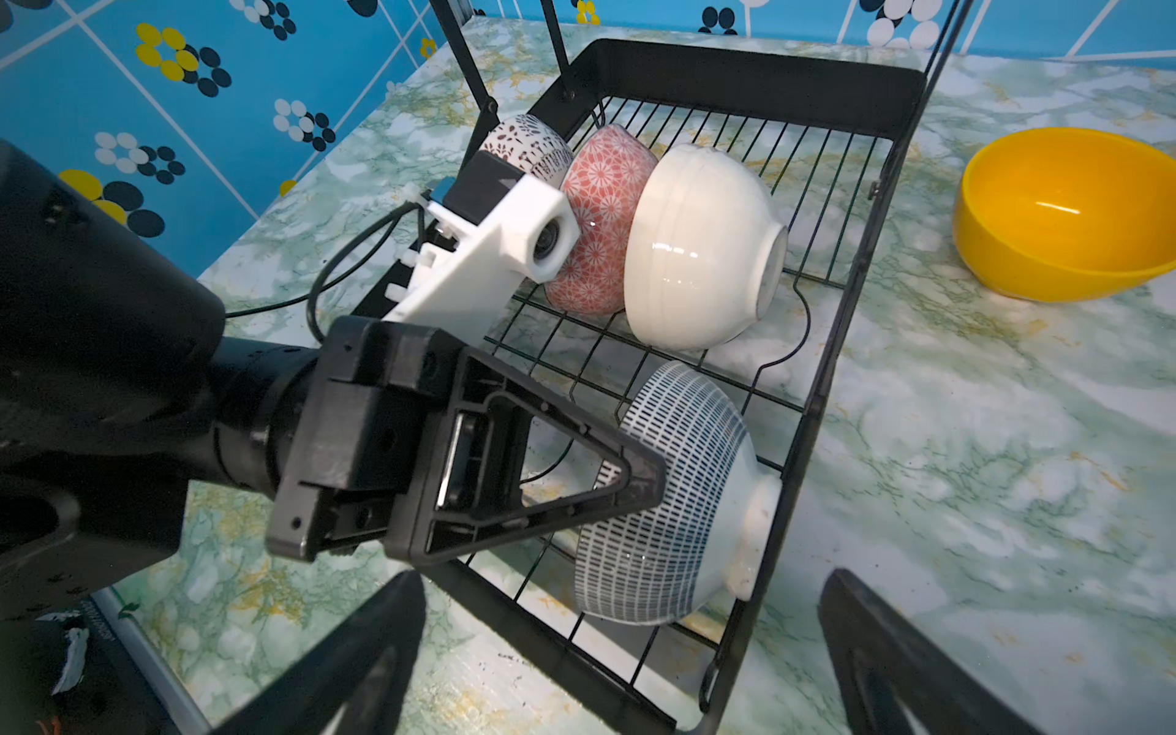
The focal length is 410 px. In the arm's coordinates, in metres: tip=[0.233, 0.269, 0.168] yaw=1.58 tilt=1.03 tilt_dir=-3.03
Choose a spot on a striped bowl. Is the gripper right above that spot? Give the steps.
Striped bowl: pixel (674, 509)
Spot straight below the gripper: (642, 608)
Error right in the picture ≈ 0.014 m
Error up in the picture ≈ 0.029 m
Picture right, in the arm's axes = (cos(yaw), sin(yaw)) = (cos(1.58), sin(1.58)) = (-0.009, 1.000)
Picture up, in the arm's axes = (-sin(yaw), cos(yaw)) = (-1.000, -0.009)
Move = error right · picture right + error up · picture up = 0.014 · (-0.009, 1.000) + 0.029 · (-1.000, -0.009) = (-0.029, 0.014) m
Target = tip + move = (0.233, 0.269) + (-0.029, 0.014) = (0.204, 0.283) m
Distance to move = √((-0.029)² + 0.014²) = 0.032 m
Lined up (within 0.02 m)? 0.032 ≥ 0.02, so no
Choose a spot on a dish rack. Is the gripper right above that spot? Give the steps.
Dish rack: pixel (764, 70)
Spot straight below the gripper: (642, 608)
Error right in the picture ≈ 0.109 m
Error up in the picture ≈ 0.360 m
Picture right, in the arm's axes = (cos(yaw), sin(yaw)) = (cos(1.58), sin(1.58)) = (-0.009, 1.000)
Picture up, in the arm's axes = (-sin(yaw), cos(yaw)) = (-1.000, -0.009)
Move = error right · picture right + error up · picture up = 0.109 · (-0.009, 1.000) + 0.360 · (-1.000, -0.009) = (-0.361, 0.106) m
Target = tip + move = (0.233, 0.269) + (-0.361, 0.106) = (-0.128, 0.375) m
Distance to move = √((-0.361)² + 0.106²) = 0.376 m
Lined up (within 0.02 m)? 0.376 ≥ 0.02, so no
